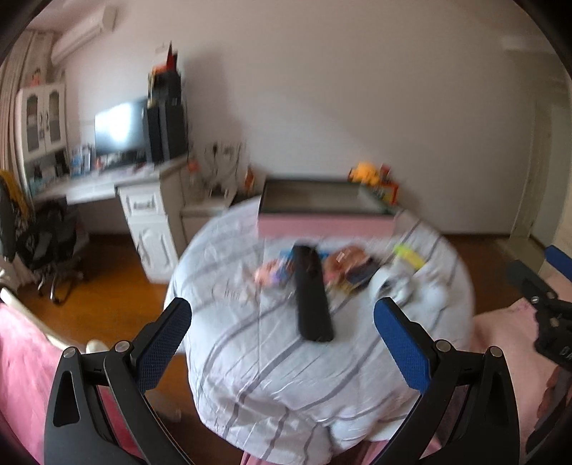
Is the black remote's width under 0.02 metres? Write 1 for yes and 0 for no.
0
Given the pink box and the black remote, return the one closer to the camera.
the black remote
